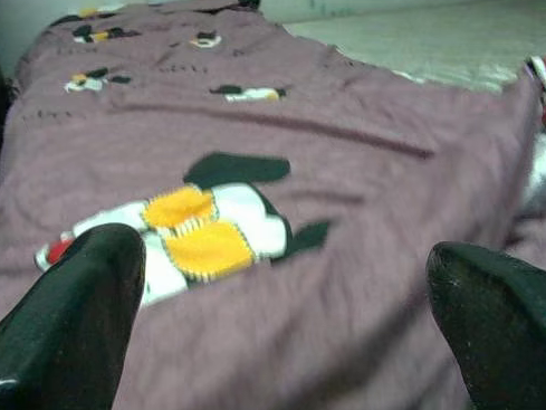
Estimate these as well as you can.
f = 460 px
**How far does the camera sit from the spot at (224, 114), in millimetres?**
617mm

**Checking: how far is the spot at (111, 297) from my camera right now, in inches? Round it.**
3in

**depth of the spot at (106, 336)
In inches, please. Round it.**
3in

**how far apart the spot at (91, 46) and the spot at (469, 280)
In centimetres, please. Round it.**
116cm

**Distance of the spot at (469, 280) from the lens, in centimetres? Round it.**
9cm

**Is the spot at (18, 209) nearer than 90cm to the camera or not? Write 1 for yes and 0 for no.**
1

